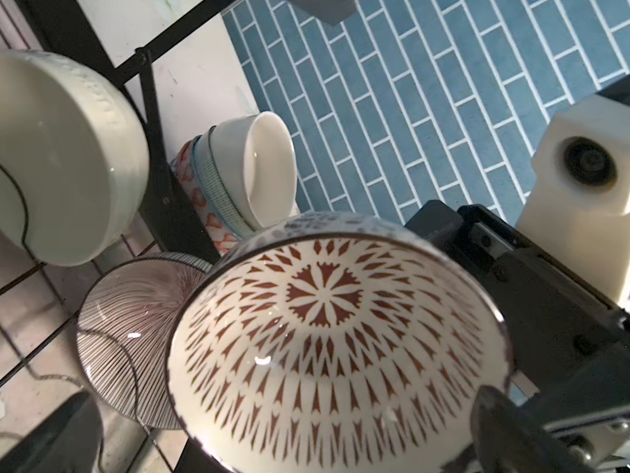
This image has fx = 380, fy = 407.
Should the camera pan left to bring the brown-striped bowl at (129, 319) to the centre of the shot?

yes

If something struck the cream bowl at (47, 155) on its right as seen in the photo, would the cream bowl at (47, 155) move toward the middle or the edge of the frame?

the edge

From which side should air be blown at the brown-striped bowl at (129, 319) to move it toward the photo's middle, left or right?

left

